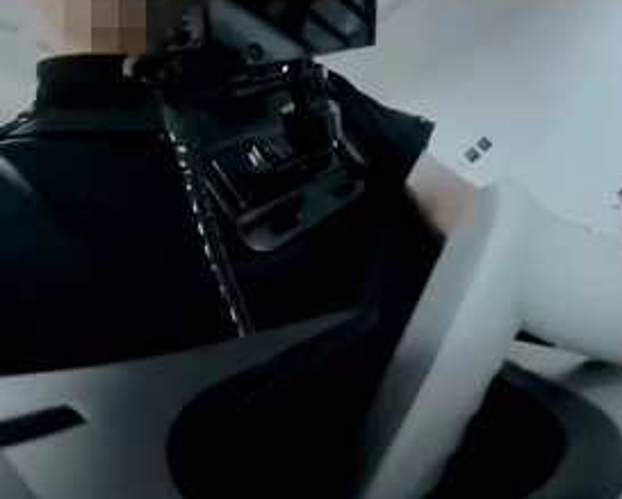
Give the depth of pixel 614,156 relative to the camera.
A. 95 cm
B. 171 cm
B. 171 cm
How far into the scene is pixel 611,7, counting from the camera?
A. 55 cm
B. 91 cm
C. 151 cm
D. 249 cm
C. 151 cm
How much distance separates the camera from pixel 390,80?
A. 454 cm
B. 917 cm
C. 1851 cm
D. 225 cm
D. 225 cm
